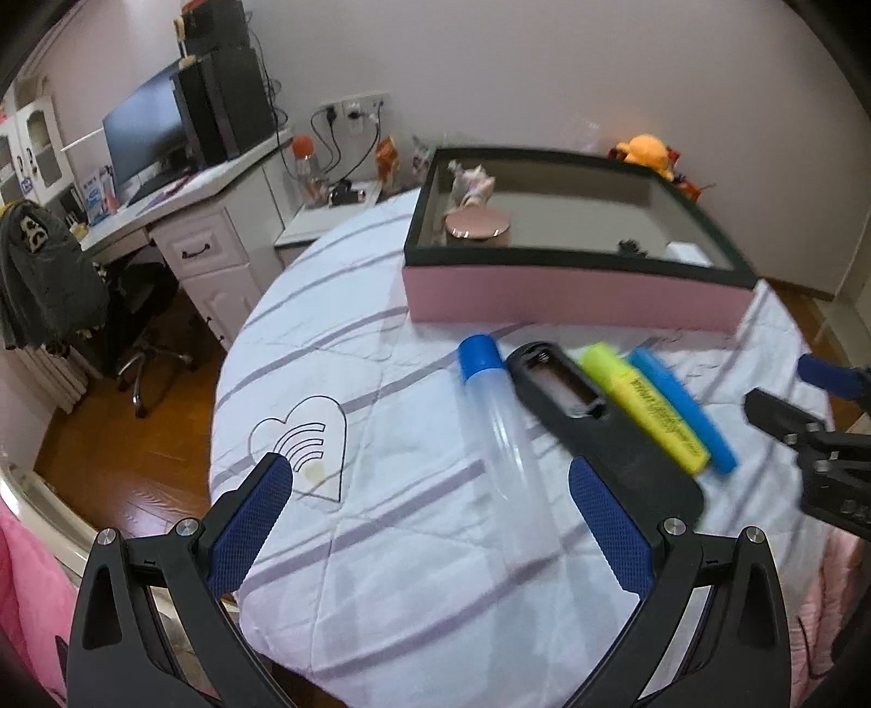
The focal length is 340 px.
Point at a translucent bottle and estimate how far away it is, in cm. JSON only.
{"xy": [521, 510], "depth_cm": 13.3}
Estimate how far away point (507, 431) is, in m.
0.154
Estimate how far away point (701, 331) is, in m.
0.201
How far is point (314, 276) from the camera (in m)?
0.277
